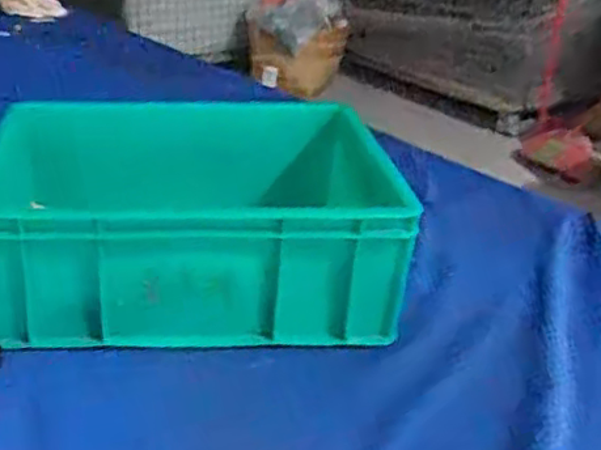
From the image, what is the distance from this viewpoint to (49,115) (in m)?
0.86

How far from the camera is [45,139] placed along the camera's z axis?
891mm

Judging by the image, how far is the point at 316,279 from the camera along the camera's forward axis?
68.7cm

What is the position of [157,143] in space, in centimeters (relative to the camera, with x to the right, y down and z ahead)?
(-18.1, -10.5, 94.9)

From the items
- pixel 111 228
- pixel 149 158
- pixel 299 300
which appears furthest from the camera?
pixel 149 158

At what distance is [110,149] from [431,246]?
408 millimetres

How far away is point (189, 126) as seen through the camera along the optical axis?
3.088 feet

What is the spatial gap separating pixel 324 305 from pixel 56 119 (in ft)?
1.34

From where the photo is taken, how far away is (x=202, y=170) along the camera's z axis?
995mm

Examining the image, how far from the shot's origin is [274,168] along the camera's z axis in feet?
3.24

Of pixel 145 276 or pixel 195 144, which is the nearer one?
pixel 145 276

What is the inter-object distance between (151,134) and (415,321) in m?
0.40

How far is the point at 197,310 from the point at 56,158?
357 mm

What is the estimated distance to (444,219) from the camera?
38.42 inches

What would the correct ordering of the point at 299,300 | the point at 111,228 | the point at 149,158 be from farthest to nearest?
the point at 149,158
the point at 299,300
the point at 111,228

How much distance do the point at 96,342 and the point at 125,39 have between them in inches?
44.98

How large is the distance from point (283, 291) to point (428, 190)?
0.40 meters

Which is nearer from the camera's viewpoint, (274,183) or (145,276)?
(145,276)

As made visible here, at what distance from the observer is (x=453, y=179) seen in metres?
1.09

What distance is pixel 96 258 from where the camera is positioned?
63.7 cm

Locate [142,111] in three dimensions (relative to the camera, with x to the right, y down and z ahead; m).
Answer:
(-0.193, -0.139, 0.907)

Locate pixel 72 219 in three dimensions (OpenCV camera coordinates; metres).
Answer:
(-0.191, -0.005, 0.615)
